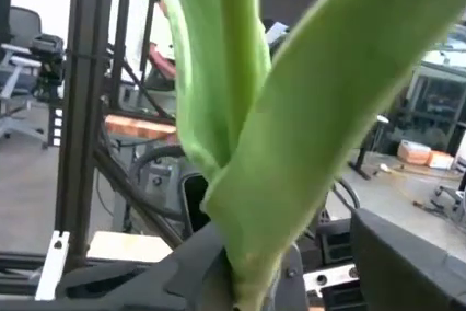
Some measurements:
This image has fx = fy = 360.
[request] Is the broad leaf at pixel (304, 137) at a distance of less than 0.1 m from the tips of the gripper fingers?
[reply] Yep
